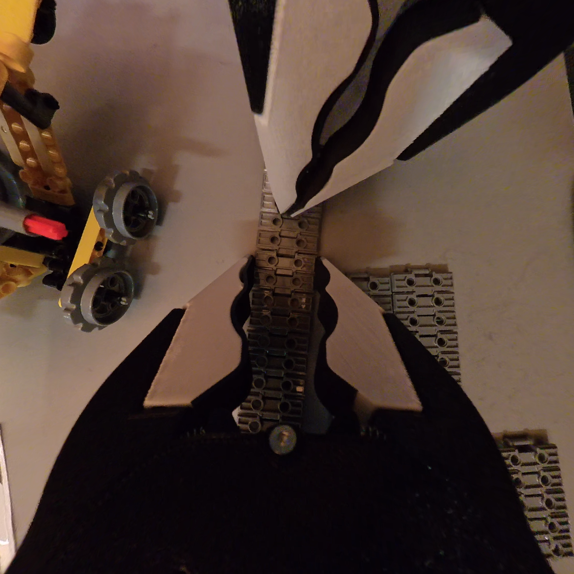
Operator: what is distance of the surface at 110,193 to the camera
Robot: 4.5 inches
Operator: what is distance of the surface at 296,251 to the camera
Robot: 5.8 inches
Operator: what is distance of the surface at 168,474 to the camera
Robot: 1.8 inches
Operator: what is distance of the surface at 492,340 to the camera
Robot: 6.0 inches
